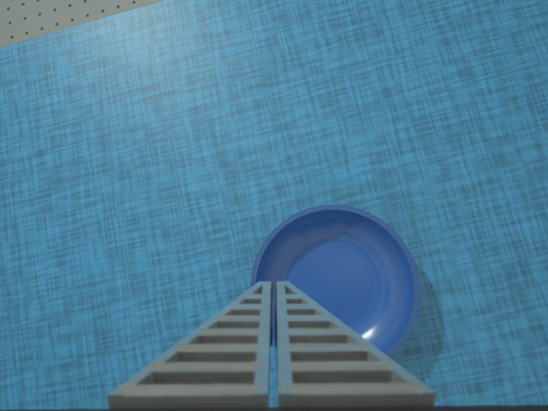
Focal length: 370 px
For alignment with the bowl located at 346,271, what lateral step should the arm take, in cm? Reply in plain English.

Taken left-right from the claw, the bowl located at 346,271 is located 4.4 cm right.

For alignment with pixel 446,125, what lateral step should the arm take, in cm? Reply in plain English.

Taken left-right from the claw, pixel 446,125 is located 11.0 cm right.

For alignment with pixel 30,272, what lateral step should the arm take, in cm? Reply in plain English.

Taken left-right from the claw, pixel 30,272 is located 16.5 cm left.

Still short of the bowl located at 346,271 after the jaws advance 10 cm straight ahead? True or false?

false

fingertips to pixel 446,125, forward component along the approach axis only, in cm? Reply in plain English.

The remaining forward travel before the fingers are even with pixel 446,125 is 11.1 cm.

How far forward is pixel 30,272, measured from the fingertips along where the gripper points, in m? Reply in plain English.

The approach depth from the fingertips to pixel 30,272 is about 0.103 m.

